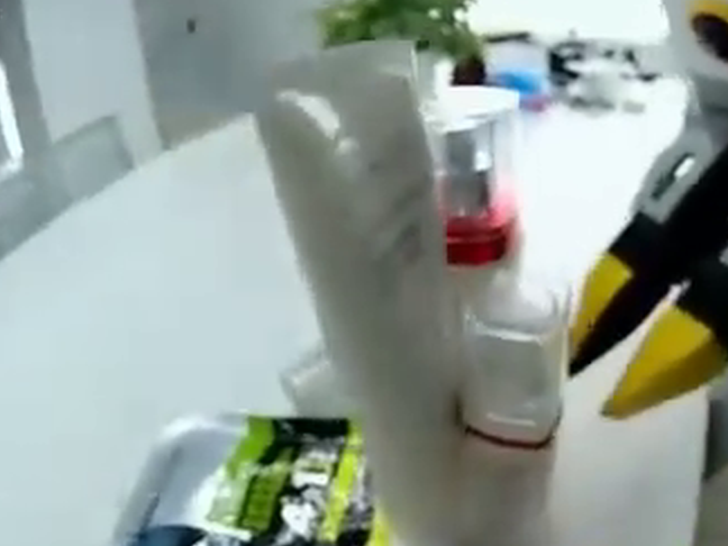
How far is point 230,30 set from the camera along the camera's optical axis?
2.656 metres

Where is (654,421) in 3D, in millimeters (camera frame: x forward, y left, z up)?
(207, -151, -73)

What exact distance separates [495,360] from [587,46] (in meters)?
1.526

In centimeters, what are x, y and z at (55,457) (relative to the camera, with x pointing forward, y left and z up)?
(27.5, 23.1, -11.3)

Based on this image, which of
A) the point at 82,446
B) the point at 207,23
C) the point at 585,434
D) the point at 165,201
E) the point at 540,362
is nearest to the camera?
the point at 540,362

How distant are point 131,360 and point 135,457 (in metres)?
0.111

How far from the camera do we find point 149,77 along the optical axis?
3.024 metres

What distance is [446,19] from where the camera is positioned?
887mm

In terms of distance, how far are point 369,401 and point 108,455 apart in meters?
0.243

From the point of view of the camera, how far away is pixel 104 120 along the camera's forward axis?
164.2cm

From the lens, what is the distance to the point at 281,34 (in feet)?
8.400

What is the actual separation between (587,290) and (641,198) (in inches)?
1.70

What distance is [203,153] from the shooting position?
0.980 metres

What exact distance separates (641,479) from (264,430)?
0.201 m

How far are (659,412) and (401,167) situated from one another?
206mm

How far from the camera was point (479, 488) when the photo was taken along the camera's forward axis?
14.2 centimetres

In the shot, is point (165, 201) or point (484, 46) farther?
point (484, 46)

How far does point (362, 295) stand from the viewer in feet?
0.322

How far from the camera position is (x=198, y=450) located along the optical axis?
25.1cm

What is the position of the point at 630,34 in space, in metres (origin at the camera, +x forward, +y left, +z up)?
(1.740, -1.103, 1.161)

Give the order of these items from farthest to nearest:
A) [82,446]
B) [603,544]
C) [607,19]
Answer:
[607,19] → [82,446] → [603,544]

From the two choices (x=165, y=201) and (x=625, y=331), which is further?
(x=165, y=201)
